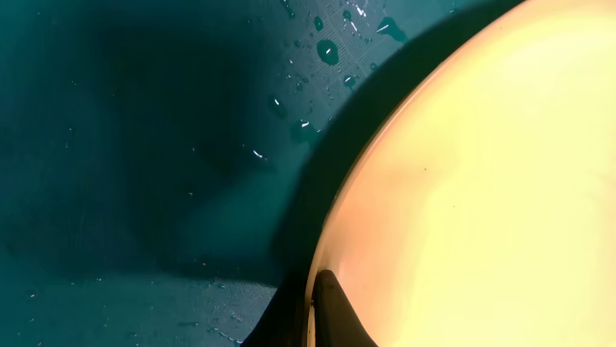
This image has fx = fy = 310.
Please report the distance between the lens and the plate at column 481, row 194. 10.4 cm.
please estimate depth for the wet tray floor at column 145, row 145 7.9 cm.
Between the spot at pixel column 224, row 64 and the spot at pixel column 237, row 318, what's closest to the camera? The spot at pixel column 224, row 64.
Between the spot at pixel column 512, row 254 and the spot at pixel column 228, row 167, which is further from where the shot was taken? The spot at pixel column 512, row 254.
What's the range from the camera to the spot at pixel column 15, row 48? 6.8 cm.
